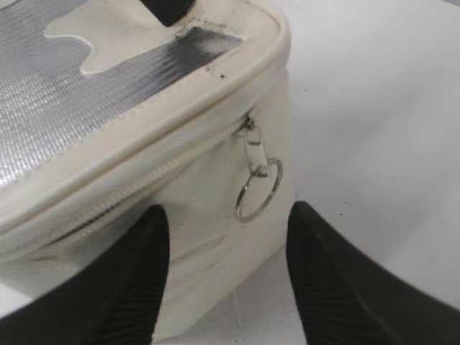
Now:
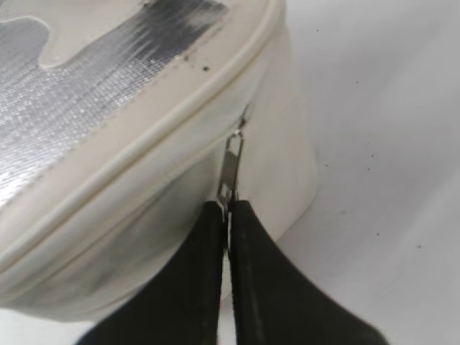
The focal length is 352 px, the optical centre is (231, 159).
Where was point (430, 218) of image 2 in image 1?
[396, 261]
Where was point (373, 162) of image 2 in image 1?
[348, 206]
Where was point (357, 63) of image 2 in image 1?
[339, 120]
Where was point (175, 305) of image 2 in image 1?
on the gripper
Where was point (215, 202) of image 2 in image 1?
moved
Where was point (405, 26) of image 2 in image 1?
[383, 95]
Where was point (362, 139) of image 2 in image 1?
[339, 185]
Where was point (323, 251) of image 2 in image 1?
hidden
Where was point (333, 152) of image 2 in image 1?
[313, 194]
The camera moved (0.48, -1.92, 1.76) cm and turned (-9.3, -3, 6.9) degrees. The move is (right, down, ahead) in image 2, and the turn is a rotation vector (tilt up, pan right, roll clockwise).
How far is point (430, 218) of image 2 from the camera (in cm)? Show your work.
Same point in image 1: (396, 261)
Lens distortion: small
Without the rotation = (396, 261) rotated by (9.3, 3, -6.9) degrees = (422, 182)
Parallax in y = 182 - 218 = -36 px
Pixels from centre = 182 - 159 = 23 px
Depth = (focal length × move down - pixels from centre × move ahead) / parallax = (352 × (-1.92) - 23 × 1.76) / (-36) = (-675.84 - 40.48) / (-36) = -716.32 / (-36) = 19.9 cm
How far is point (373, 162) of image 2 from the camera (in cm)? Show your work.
Same point in image 1: (348, 206)
Lens distortion: small
Without the rotation = (348, 206) rotated by (9.3, 3, -6.9) degrees = (370, 133)
Parallax in y = 133 - 162 = -29 px
Pixels from centre = 133 - 159 = -26 px
Depth = (focal length × move down - pixels from centre × move ahead) / parallax = (352 × (-1.92) - (-26) × 1.76) / (-29) = (-675.84 - (-45.76)) / (-29) = -630.08 / (-29) = 21.7 cm
